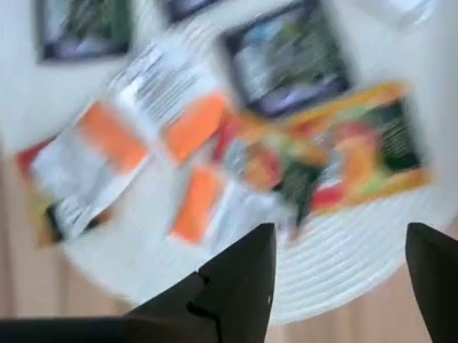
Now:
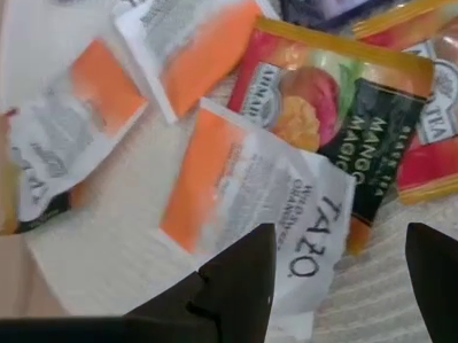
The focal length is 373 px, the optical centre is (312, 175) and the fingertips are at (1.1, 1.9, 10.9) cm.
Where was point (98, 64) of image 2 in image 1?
[103, 125]
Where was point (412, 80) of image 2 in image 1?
[317, 155]
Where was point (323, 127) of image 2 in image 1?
[272, 179]
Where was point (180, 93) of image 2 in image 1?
[176, 150]
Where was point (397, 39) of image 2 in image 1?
[308, 131]
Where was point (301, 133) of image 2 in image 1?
[260, 180]
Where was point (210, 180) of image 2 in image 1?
[206, 208]
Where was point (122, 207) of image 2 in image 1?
[139, 223]
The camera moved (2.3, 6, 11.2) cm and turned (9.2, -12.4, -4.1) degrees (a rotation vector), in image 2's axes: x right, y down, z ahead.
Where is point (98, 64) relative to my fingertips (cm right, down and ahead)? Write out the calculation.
In image 1: (103, 125)
Lens distortion: small
Corrected for the turn = (103, 125) rotated by (-9.2, 12.4, 4.1) degrees = (202, 176)
Disparity in y = 176 - 64 = 112 px
Pixels from centre = 176 - 175 = 1 px
Depth = (focal length × move down - pixels from centre × move ahead) / disparity = (373 × 6 - 1 × 11.2) / 112 = (2238 - 11.2) / 112 = 2226.8 / 112 = 19.9 cm
Right of the camera = (x - centre x) × depth / focal length = (98 - 312) × 19.9 / 373 = -11.4 cm
Down from the camera = (y - centre y) × depth / focal length = (64 - 175) × 19.9 / 373 = -5.9 cm
Offset = (right, down, depth) - fingertips = (-11.4, -5.9, 19.9) - (1.1, 1.9, 10.9) = (-12.5, -7.8, 9.0) cm
Between the fingers? no
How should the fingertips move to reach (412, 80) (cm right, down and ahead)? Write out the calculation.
In image 1: (317, 155)
Lens distortion: small
Corrected for the turn = (317, 155) rotated by (-9.2, 12.4, 4.1) degrees = (399, 219)
Disparity in y = 219 - 80 = 139 px
Pixels from centre = 219 - 175 = 44 px
Depth = (focal length × move down - pixels from centre × move ahead) / disparity = (373 × 6 - 44 × 11.2) / 139 = (2238 - 492.8) / 139 = 1745.2 / 139 = 12.6 cm
Right of the camera = (x - centre x) × depth / focal length = (412 - 312) × 12.6 / 373 = 3.4 cm
Down from the camera = (y - centre y) × depth / focal length = (80 - 175) × 12.6 / 373 = -3.2 cm
Offset = (right, down, depth) - fingertips = (3.4, -3.2, 12.6) - (1.1, 1.9, 10.9) = (2.3, -5.1, 1.7) cm
Between the fingers? no
